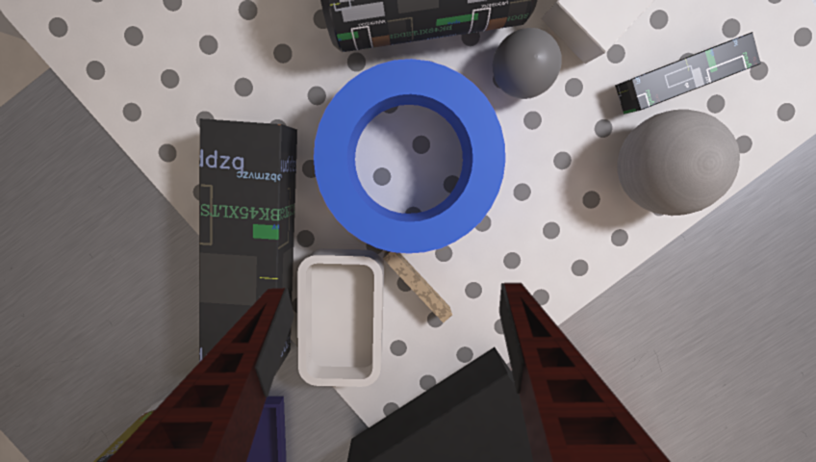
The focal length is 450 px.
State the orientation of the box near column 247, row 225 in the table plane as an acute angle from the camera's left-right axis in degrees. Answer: 86 deg
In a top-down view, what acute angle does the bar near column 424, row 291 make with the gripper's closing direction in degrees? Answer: 50 deg
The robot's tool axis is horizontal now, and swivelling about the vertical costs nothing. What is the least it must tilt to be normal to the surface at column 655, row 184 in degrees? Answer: 39 deg
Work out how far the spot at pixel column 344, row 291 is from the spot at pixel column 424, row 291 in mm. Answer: 60 millimetres
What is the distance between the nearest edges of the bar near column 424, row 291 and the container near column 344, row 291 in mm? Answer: 4 millimetres
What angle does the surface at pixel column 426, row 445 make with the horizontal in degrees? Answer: 0 deg
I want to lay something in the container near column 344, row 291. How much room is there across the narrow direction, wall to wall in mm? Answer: 46 millimetres
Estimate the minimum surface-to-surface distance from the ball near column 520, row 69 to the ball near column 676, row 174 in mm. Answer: 59 millimetres
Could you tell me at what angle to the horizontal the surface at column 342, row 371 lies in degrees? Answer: 88 deg
